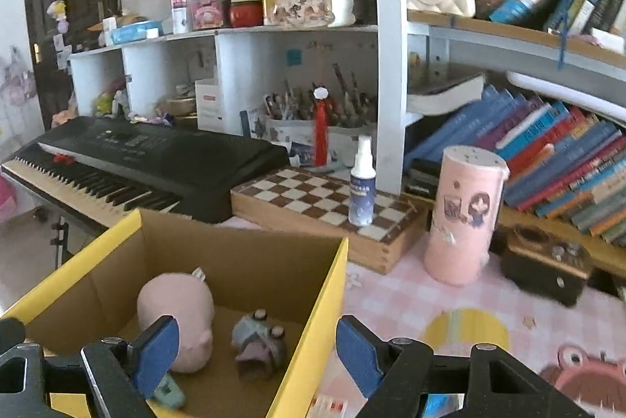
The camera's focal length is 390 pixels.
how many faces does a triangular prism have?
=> five faces
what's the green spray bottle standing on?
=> the spray bottle is actually blue with a white top, and it's standing on a checkered wooden box.
Which has the lower depth value, the spray bottle located at (361, 183) or the pink cylinder located at (465, 219)?
=> pink cylinder
Please check if the figurine located at (262, 343)'s width goes beyond 39 mm.
=> yep
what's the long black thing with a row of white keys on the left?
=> that's an electronic music keyboard.
depth check: the chessboard located at (321, 203) vs the figurine located at (262, 343), which is farther
=> chessboard
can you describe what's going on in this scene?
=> a gripper is reaching over a cluttered table with a pink checked cloth, where an open cardboard box with yellow edges holds a few small toys. behind it are a keyboard, a checkered wooden box with a bottle on it and a pink cylinder. shelves full of books and odds and ends line the back.
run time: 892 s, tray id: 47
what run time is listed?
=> the listed run time is 892 s.
